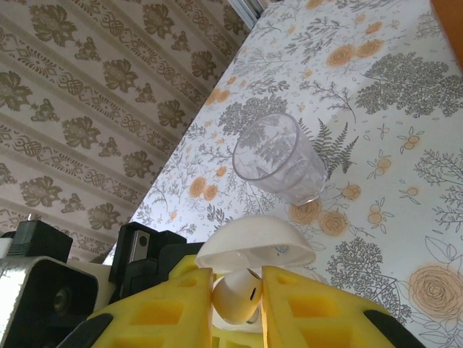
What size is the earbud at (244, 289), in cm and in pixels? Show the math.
Physical span ≈ 1.6 cm
Edges: (219, 315), (258, 276)
Apparent span = √((258 − 219)² + (315 − 276)²) = 55 px
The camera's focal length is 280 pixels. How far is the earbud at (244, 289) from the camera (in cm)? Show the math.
Distance from the camera = focal length × physical span / apparent span = 280 × 1.6 / 55 = 8.1 cm
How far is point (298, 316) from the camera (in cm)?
7.2
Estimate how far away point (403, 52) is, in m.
0.347
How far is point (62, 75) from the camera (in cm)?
52.3
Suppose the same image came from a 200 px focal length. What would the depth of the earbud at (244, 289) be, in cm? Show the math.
Distance from the camera = focal length × physical span / apparent span = 200 × 1.6 / 55 = 5.8 cm
